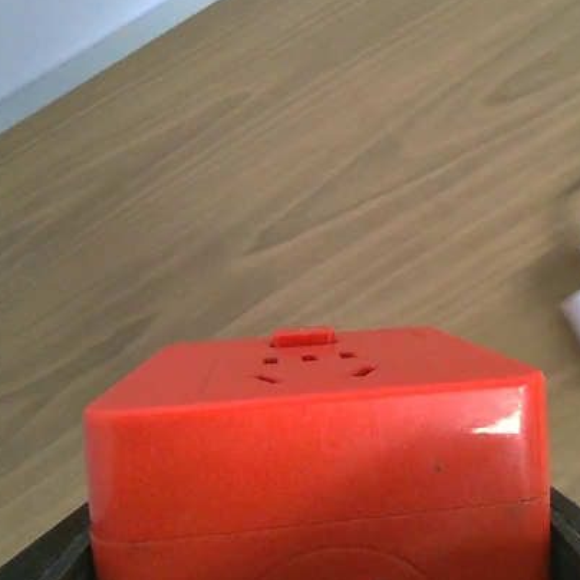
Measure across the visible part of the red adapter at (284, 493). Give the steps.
Physical size ≈ 5.6 cm
Edges: (91, 493), (549, 493)
Apparent size = 549 − 91 = 458 px
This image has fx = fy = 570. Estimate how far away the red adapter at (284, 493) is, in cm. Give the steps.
Depth = focal length × physical size ÷ apparent size = 570 × 5.6 ÷ 458 = 7.0 cm
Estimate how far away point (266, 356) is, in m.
0.095
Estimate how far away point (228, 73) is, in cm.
27.2
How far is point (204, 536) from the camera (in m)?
0.065
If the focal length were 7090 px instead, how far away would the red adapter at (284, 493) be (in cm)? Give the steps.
Depth = focal length × physical size ÷ apparent size = 7090 × 5.6 ÷ 458 = 86.7 cm
